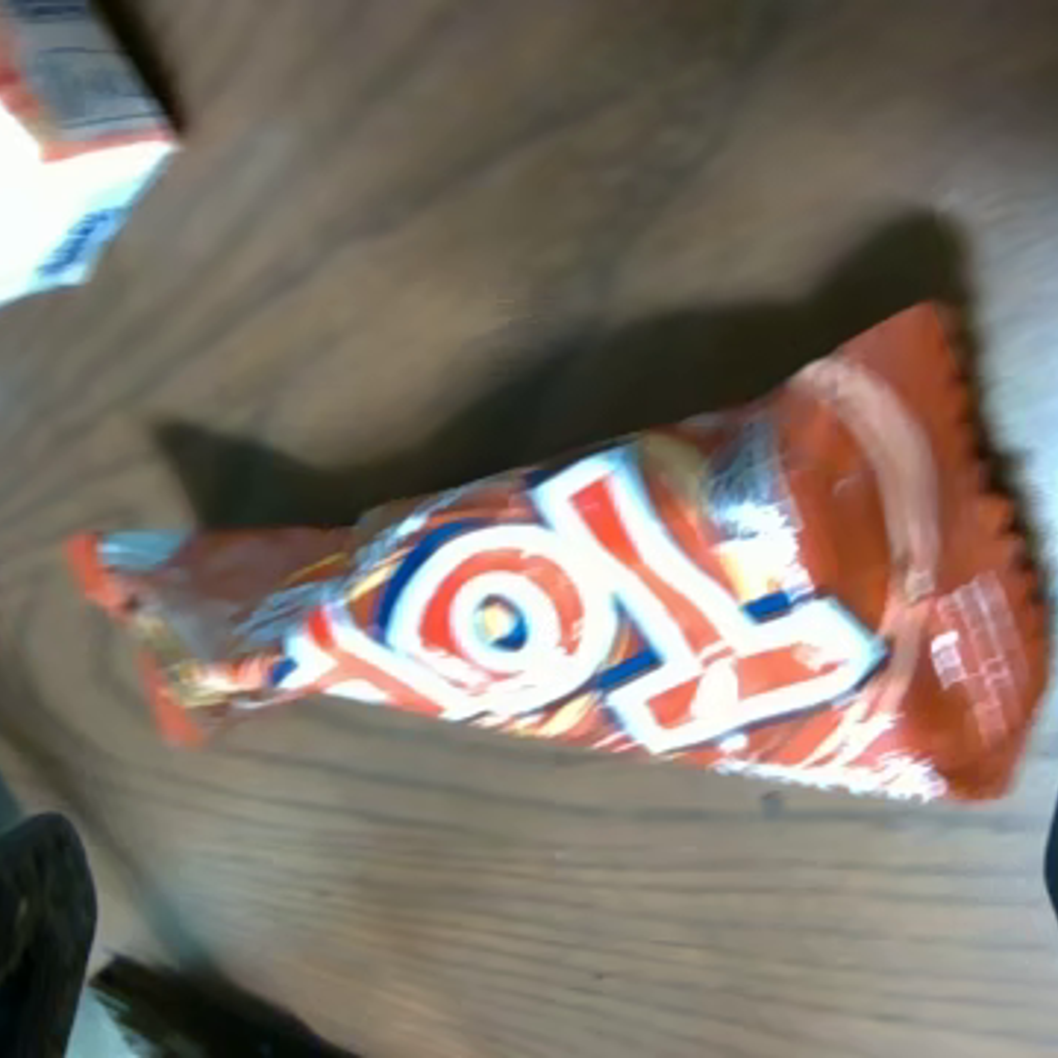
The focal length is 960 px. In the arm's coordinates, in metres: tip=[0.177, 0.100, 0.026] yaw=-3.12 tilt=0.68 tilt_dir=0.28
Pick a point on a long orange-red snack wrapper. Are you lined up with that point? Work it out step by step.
Long orange-red snack wrapper: at (727, 598)
Spot straight below the gripper: (656, 755)
Error right in the image ≈ 0.006 m
Error up in the image ≈ 0.025 m
Image right, in the arm's axes = (cos(yaw), sin(yaw)) = (cos(-3.12), sin(-3.12)) = (-1.000, -0.022)
Image up, in the arm's axes = (-sin(yaw), cos(yaw)) = (0.022, -1.000)
Move = error right * image right + error up * image up = 0.006 * (-1.000, -0.022) + 0.025 * (0.022, -1.000) = (-0.005, -0.025) m
New position = tip + move = (0.177, 0.100) + (-0.005, -0.025) = (0.172, 0.075) m
Distance to move = sqrt((-0.005)^2 + (-0.025)^2) = 0.025 m
Lined up (within 0.02 m)? 0.025 >= 0.02, so no
